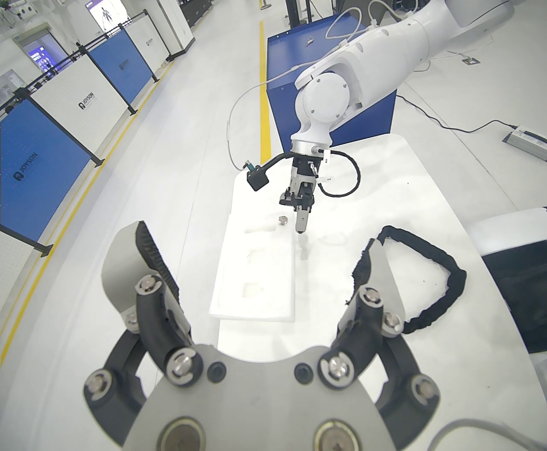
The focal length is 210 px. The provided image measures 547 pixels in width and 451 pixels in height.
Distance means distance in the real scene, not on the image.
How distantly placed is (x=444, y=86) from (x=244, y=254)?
7.405ft

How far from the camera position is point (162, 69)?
472.2 centimetres

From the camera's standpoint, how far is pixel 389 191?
0.559 m

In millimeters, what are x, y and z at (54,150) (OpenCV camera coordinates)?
(-2526, -960, 2306)

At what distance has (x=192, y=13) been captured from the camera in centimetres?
561.8

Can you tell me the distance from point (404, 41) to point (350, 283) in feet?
1.493

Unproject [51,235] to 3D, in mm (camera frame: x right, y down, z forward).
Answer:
(-2428, 76, 2210)

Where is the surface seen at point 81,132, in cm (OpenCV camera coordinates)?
(-249.4, -134.6, 266.8)

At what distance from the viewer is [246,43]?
3710 mm

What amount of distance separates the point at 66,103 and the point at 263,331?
3.764 m

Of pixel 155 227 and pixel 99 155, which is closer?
pixel 155 227

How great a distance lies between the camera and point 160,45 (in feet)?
14.910

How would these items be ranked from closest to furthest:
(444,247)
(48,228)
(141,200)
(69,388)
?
(444,247)
(69,388)
(141,200)
(48,228)

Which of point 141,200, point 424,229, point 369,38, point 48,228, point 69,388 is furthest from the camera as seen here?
point 48,228

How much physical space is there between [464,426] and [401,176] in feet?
1.837

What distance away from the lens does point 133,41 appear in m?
3.720

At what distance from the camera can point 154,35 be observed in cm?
433.7

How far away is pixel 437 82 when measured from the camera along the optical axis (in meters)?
1.622

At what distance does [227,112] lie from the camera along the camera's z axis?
243.2 cm

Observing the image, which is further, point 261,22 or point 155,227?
point 261,22

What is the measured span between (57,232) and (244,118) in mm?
2544

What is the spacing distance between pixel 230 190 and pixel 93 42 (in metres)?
3.920
